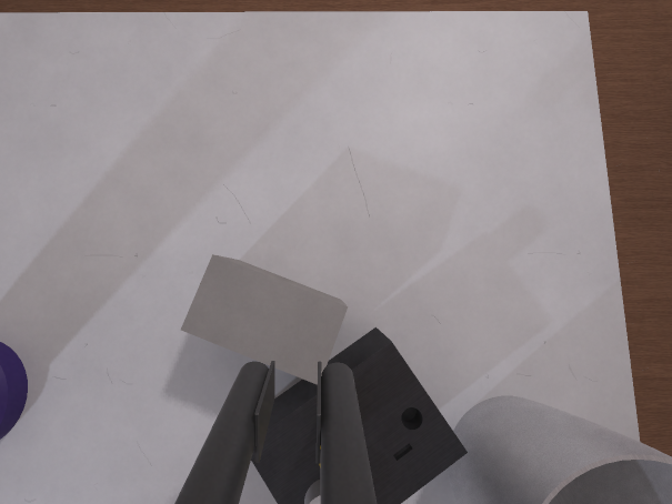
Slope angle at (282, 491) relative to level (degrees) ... 0
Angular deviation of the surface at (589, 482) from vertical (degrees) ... 10
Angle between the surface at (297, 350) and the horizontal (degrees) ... 0
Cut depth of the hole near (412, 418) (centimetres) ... 1.3
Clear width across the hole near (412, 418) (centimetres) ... 1.4
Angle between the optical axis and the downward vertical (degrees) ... 5
